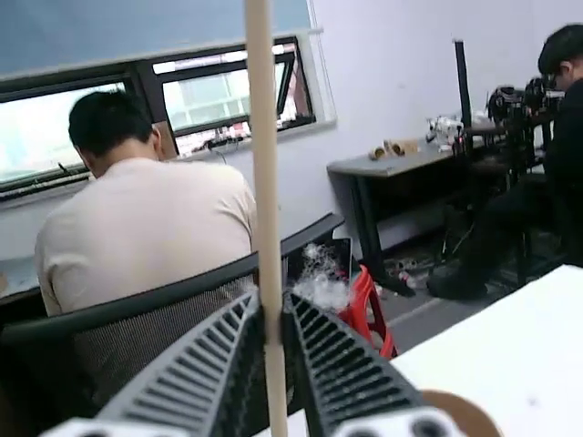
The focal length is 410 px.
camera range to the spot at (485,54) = 2221 millimeters
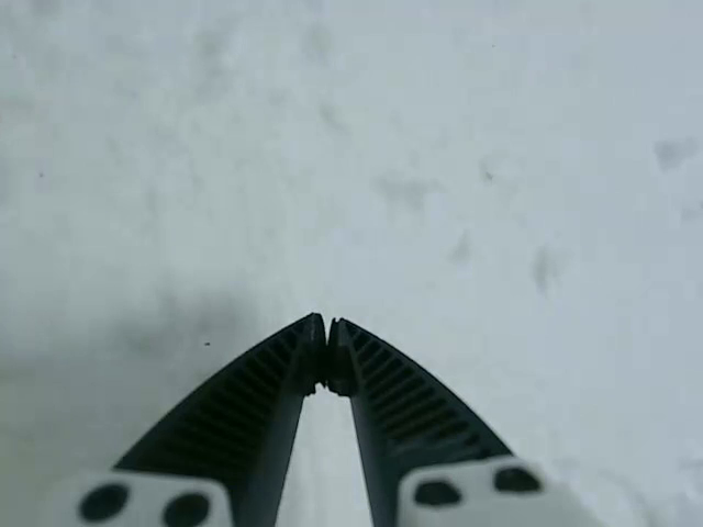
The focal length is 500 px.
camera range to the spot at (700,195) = 192 millimeters
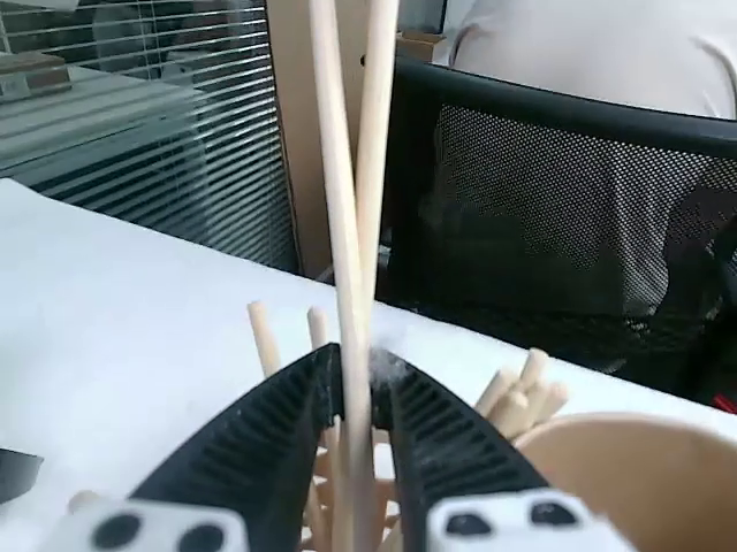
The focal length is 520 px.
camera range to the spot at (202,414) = 361 millimeters
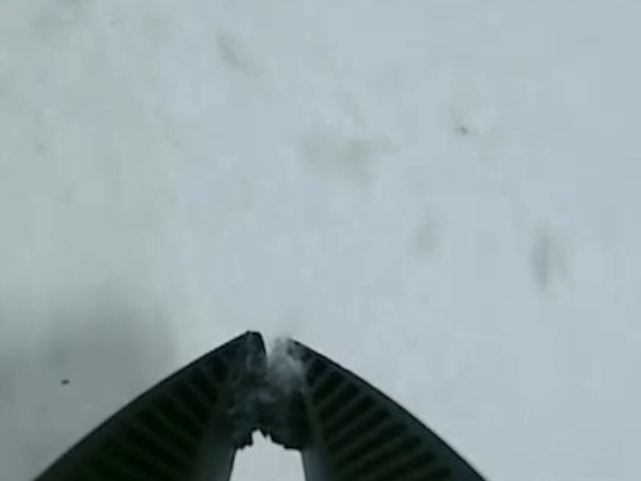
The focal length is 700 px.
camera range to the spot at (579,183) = 173 millimeters
